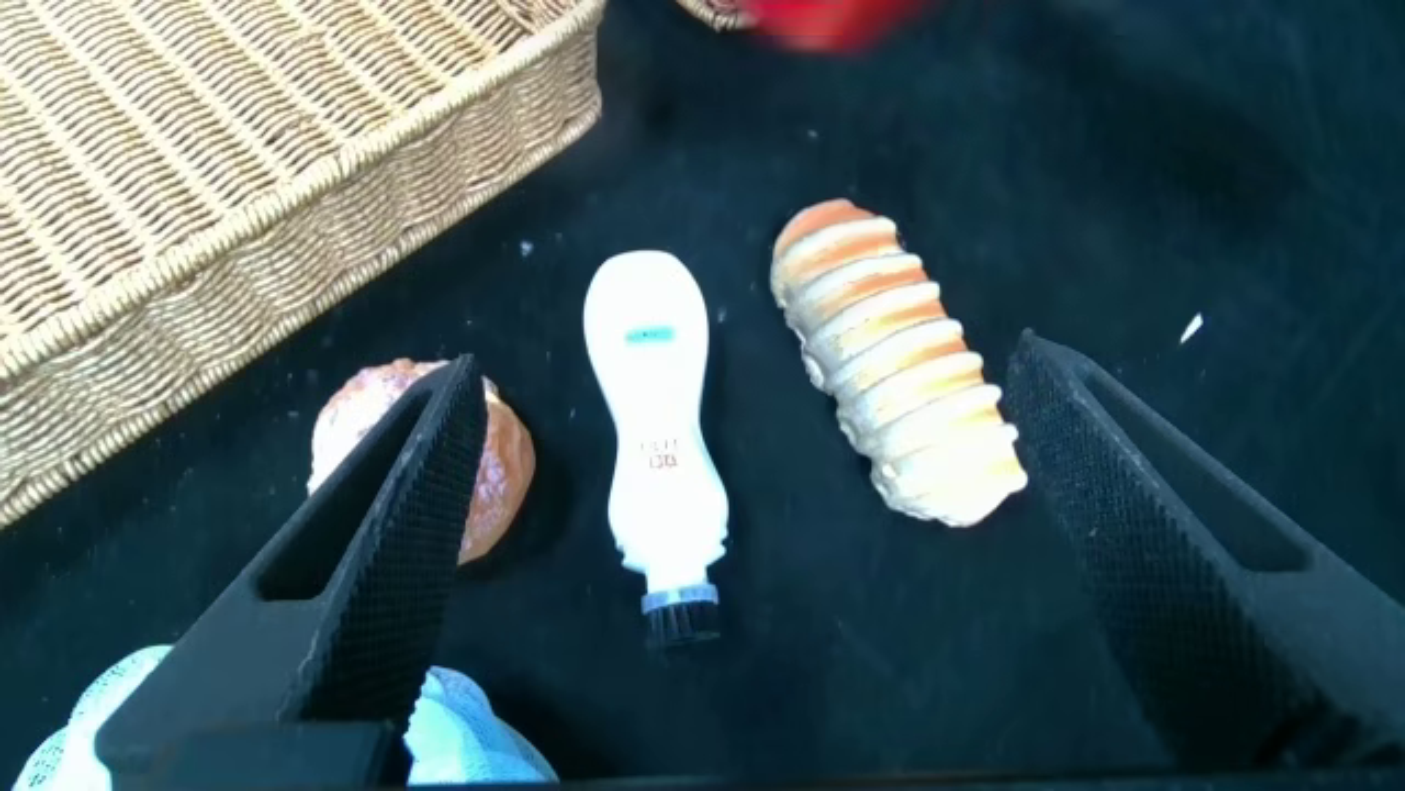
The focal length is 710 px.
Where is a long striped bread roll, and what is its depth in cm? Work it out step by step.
Pixel: (890, 361)
Opposite edges: (802, 211), (984, 517)
Apparent size = √((984 − 802)² + (517 − 211)²) = 356 px
Actual size ≈ 14.5 cm
Distance = focal length × actual size / apparent size = 710 × 14.5 / 356 = 28.9 cm
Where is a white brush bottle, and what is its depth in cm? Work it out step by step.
Pixel: (646, 310)
Opposite edges: (638, 251), (680, 642)
Apparent size = √((680 − 638)² + (642 − 251)²) = 393 px
Actual size ≈ 14.8 cm
Distance = focal length × actual size / apparent size = 710 × 14.8 / 393 = 26.7 cm
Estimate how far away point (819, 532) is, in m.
0.28
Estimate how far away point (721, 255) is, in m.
0.33
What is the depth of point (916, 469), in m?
0.26
